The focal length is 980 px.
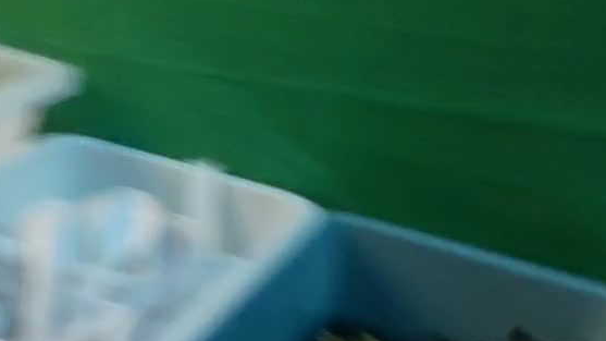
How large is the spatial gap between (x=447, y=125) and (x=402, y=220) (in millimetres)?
76

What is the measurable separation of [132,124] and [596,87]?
1.073 ft

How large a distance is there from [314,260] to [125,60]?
0.216 m

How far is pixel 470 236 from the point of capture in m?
0.687

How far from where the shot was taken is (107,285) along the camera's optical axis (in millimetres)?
560

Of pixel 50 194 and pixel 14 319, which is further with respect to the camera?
pixel 50 194

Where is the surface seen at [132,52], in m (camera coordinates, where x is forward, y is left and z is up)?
(0.727, 0.127, 0.088)

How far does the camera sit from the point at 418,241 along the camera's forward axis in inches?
26.44

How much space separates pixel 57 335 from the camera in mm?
525

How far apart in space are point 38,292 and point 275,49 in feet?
0.818

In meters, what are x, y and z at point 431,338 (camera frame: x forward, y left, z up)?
(0.687, -0.085, -0.113)

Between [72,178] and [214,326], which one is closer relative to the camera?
[214,326]

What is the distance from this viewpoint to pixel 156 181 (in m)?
0.697

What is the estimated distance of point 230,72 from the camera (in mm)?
706

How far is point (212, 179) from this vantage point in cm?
68.1

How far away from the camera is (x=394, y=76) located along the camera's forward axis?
2.189ft

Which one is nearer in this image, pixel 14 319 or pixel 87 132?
pixel 14 319

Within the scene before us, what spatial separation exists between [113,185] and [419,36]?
240 millimetres

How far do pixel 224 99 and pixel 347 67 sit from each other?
0.096 metres

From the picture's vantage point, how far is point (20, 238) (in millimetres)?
580

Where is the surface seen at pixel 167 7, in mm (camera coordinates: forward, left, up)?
(707, 98, 118)
